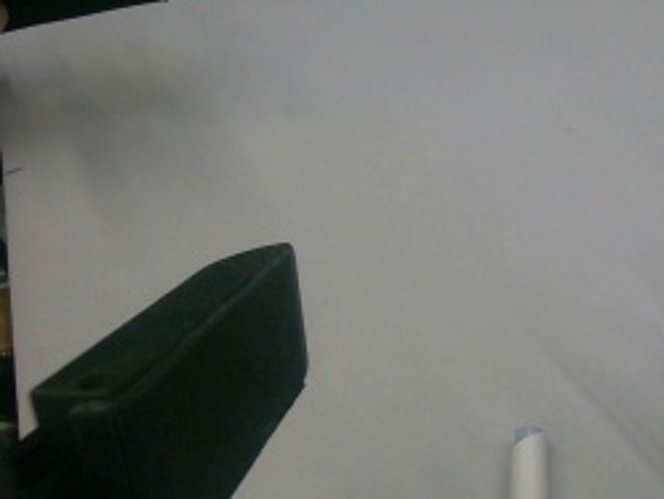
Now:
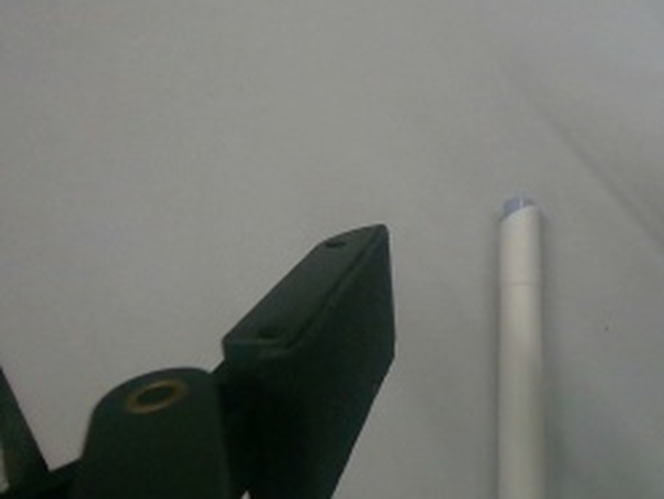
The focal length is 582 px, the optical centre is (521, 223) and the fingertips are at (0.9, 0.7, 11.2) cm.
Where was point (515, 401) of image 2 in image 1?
out of view
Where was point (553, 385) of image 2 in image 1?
out of view
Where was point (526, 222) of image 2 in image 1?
[534, 448]
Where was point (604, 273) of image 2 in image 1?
out of view
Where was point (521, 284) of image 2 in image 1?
out of view
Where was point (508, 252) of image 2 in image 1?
[517, 475]
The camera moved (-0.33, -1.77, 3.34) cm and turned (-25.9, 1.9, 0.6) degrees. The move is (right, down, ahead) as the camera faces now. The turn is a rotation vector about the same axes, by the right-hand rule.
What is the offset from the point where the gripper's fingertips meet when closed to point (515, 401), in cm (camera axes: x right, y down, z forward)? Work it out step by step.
Match in image 1: out of view, so can't triangulate
Depth by eye ≈ 16.3 cm
Right of the camera = (x - centre x) · depth / focal length = (515 - 521) · 16.3 / 582 = -0.2 cm
Down from the camera = (y - centre y) · depth / focal length = (401 - 223) · 16.3 / 582 = 5.0 cm
Offset = (right, down, depth) - fingertips = (-0.2, 5.0, 16.3) - (0.9, 0.7, 11.2) = (-1.1, 4.3, 5.1) cm
Between the fingers? no
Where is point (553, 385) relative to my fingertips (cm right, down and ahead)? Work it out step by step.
Match in image 1: out of view, so can't triangulate
Depth by eye ≈ 17.1 cm
Right of the camera = (x - centre x) · depth / focal length = (553 - 521) · 17.1 / 582 = 0.9 cm
Down from the camera = (y - centre y) · depth / focal length = (385 - 223) · 17.1 / 582 = 4.8 cm
Offset = (right, down, depth) - fingertips = (0.9, 4.8, 17.1) - (0.9, 0.7, 11.2) = (0.0, 4.1, 5.9) cm
Between the fingers? no
